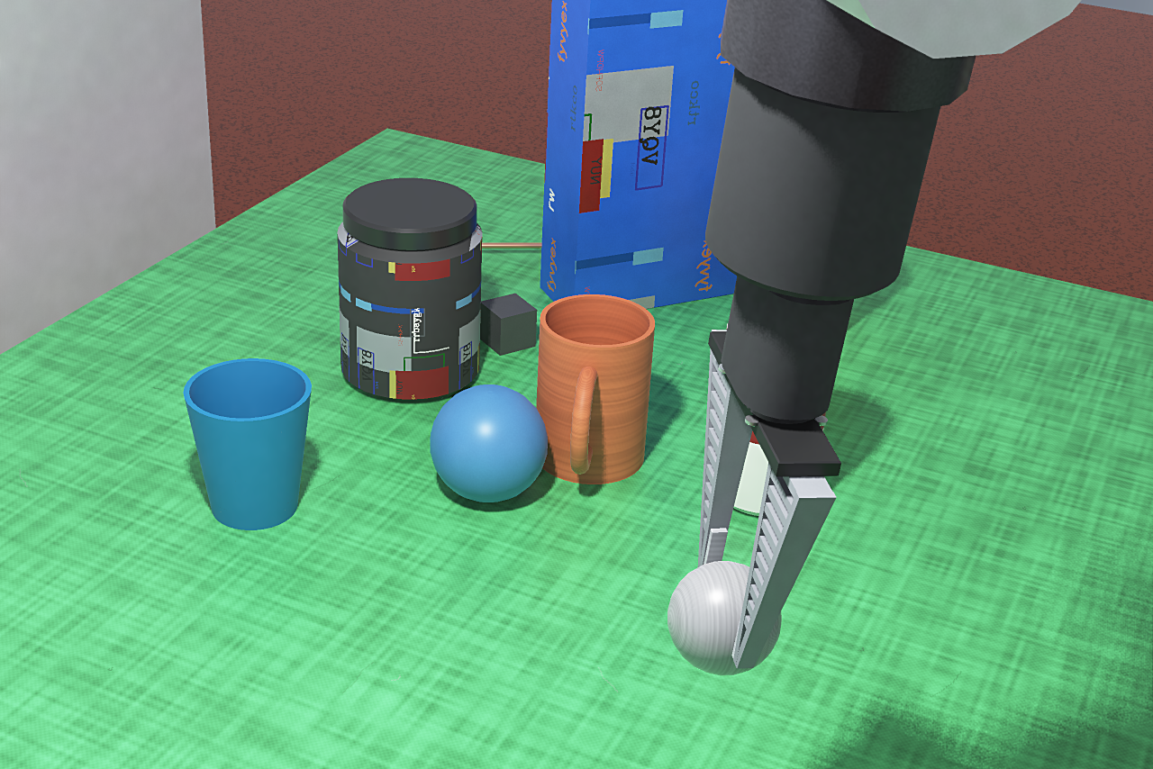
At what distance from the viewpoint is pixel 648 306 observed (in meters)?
1.148

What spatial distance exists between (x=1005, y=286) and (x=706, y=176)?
10.18 inches

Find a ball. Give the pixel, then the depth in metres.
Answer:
[712, 617], 0.592 metres

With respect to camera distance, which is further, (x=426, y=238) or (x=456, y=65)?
(x=456, y=65)

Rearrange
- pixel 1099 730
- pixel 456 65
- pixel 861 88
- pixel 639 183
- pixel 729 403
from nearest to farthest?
pixel 861 88
pixel 729 403
pixel 1099 730
pixel 639 183
pixel 456 65

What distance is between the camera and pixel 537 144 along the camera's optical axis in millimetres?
3899

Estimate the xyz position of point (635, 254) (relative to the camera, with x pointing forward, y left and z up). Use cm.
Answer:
(112.2, -4.1, 9.0)

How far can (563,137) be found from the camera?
108.7 centimetres

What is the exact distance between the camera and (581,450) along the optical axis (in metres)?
0.896

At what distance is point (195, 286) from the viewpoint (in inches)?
45.12

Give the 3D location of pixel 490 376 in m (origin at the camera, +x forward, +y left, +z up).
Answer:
(1.055, 0.056, 0.005)

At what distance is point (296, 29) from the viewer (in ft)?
15.011

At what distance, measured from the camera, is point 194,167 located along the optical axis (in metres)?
1.528

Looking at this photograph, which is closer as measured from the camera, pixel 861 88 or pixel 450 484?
pixel 861 88

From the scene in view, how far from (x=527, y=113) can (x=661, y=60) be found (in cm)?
306.7

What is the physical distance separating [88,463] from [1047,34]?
442.6 cm

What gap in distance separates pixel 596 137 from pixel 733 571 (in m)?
0.518

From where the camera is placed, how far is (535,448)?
901mm
